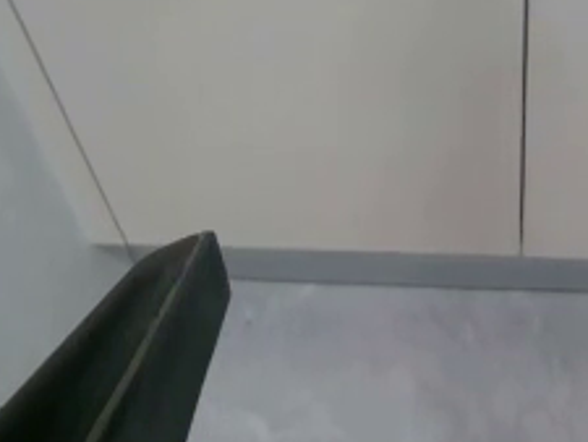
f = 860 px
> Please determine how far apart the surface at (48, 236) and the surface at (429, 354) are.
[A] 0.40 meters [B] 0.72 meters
A
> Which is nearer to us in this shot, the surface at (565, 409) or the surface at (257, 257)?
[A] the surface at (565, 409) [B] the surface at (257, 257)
A
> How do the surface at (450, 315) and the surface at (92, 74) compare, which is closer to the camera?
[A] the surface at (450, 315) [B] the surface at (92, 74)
B
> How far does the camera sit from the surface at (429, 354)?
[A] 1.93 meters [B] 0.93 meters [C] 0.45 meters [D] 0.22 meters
B
